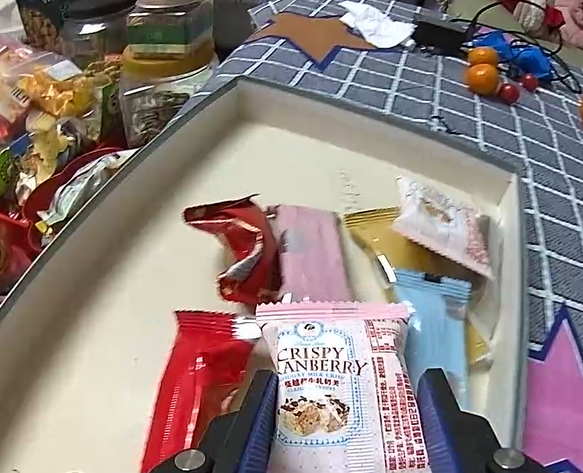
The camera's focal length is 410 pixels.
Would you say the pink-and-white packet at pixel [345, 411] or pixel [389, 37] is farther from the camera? pixel [389, 37]
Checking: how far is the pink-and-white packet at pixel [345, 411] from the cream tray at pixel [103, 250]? roughly 0.142 metres
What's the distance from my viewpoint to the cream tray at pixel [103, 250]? roughly 0.190 metres
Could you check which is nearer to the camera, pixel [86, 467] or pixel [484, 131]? pixel [86, 467]
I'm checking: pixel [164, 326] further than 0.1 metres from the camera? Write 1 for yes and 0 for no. 1
